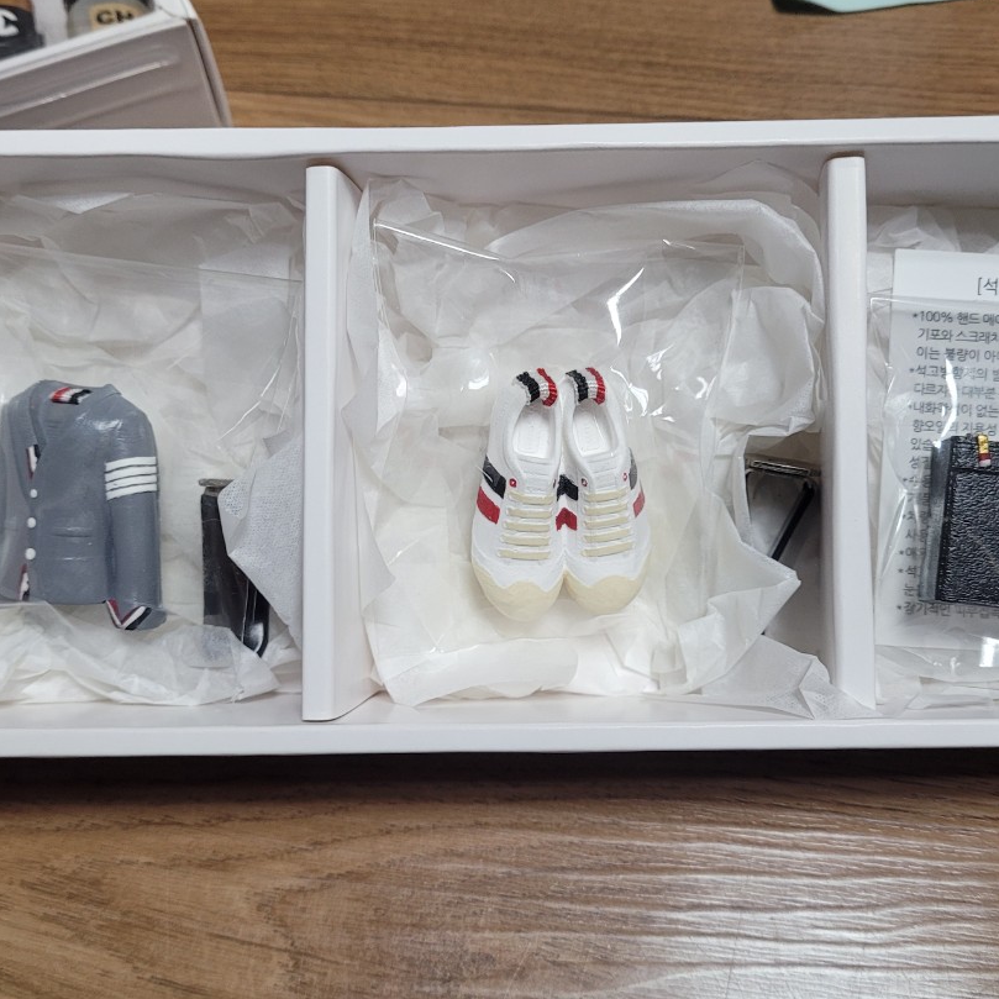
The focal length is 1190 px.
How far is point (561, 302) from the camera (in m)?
0.214
